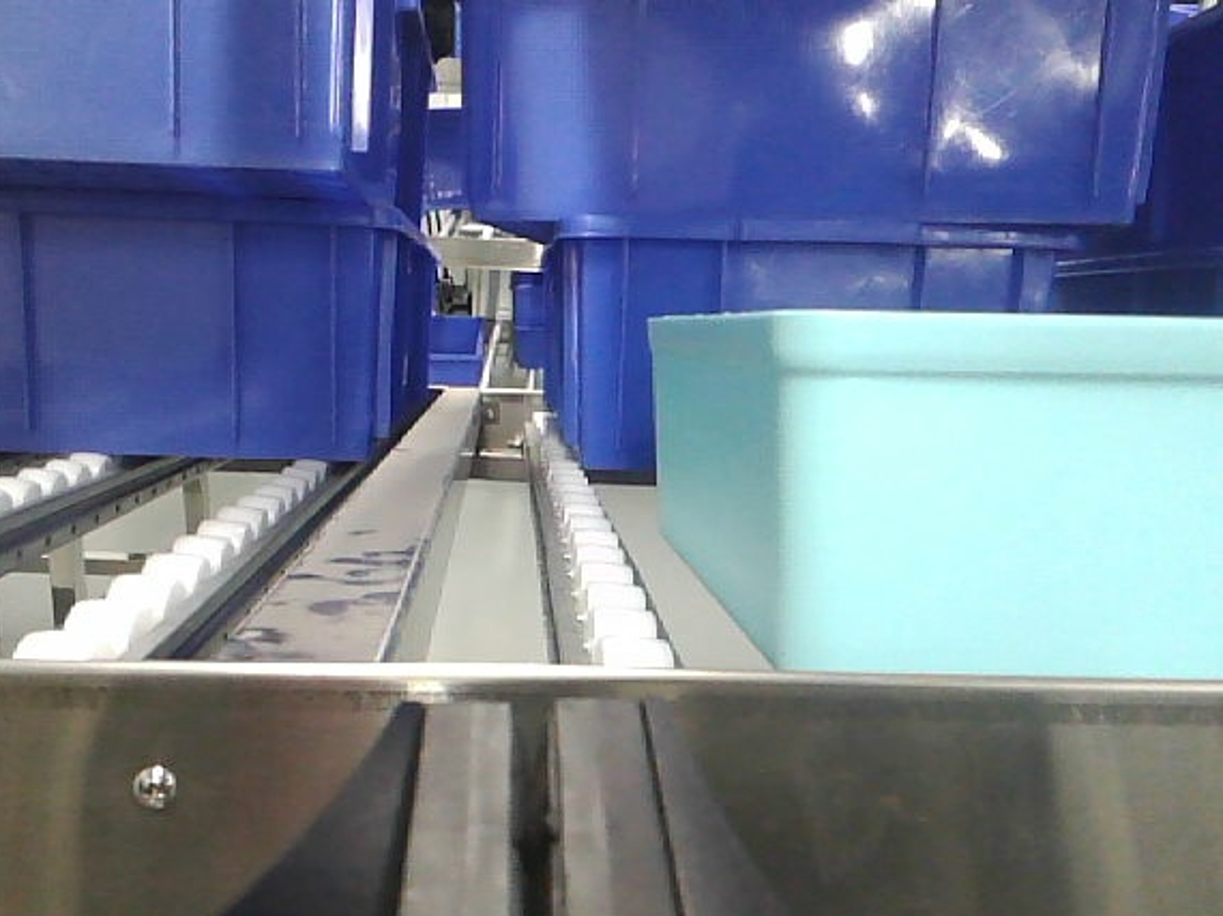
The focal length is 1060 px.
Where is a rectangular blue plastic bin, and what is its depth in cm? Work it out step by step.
Location: (129, 322)
Endpoints: (137, 451), (145, 196)
Apparent size = sqrt((145 - 137)**2 + (451 - 196)**2) = 255 px
True size ~ 16.3 cm
Depth = focal length * true size / apparent size = 1060 * 16.3 / 255 = 67.8 cm
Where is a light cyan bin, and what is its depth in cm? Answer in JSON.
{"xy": [906, 492], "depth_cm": 28.4}
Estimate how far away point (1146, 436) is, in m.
0.284
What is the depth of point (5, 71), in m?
0.586
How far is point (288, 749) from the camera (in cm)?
23.5
